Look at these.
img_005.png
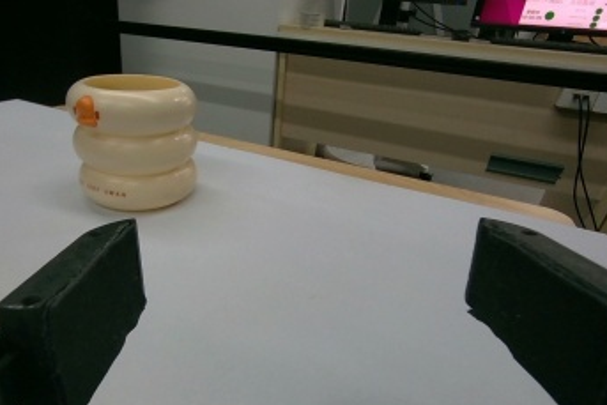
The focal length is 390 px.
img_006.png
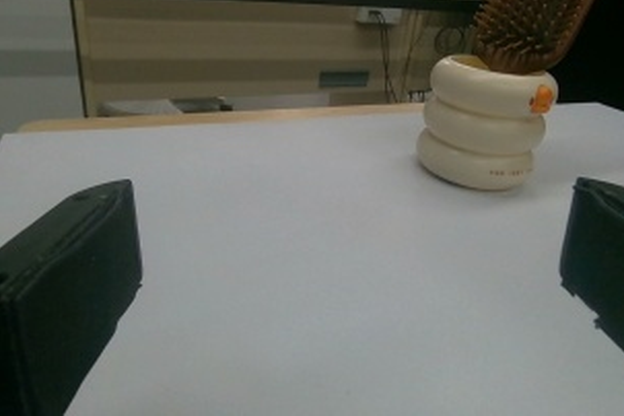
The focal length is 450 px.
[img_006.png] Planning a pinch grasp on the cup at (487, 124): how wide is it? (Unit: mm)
96
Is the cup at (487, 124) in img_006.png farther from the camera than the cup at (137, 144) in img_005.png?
Yes.
